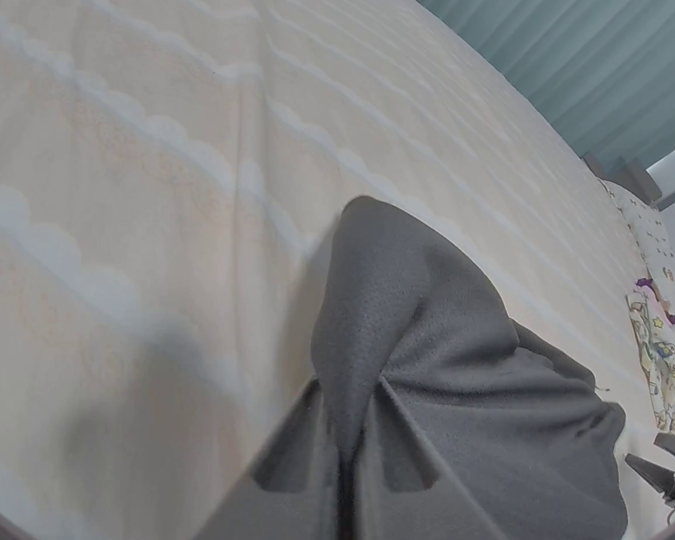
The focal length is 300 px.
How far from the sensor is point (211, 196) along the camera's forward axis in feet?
0.414

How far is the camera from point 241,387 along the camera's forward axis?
0.104 m

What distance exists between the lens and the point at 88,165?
100 mm

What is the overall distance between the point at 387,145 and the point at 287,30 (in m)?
0.153

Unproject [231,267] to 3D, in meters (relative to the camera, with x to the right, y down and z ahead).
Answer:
(-0.043, 0.000, 0.119)

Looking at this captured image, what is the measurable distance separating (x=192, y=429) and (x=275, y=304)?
0.056 meters

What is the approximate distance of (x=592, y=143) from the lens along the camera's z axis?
129.8 centimetres

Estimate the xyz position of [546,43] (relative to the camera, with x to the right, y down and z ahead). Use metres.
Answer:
(0.995, -1.024, 0.976)

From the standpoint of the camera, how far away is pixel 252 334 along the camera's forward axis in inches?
4.48

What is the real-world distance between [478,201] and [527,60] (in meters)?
1.463

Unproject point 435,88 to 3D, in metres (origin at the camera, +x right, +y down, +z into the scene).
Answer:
(0.135, -0.244, 0.351)

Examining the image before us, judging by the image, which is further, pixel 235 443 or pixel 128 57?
pixel 128 57

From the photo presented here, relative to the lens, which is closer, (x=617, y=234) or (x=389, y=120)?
(x=389, y=120)

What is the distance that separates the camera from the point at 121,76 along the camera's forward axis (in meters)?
0.121

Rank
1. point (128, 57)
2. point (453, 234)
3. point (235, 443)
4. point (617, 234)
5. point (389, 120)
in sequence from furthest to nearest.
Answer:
point (617, 234) > point (389, 120) > point (453, 234) > point (128, 57) > point (235, 443)

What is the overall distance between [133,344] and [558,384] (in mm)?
251

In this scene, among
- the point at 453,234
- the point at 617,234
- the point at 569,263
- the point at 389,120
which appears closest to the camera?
the point at 453,234

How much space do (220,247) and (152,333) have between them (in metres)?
0.043

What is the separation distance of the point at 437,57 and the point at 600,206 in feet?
2.470

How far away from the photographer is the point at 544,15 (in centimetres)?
87.7

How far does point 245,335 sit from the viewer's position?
11.2 cm

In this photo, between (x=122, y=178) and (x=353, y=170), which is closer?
(x=122, y=178)

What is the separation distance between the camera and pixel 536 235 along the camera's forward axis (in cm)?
31.5
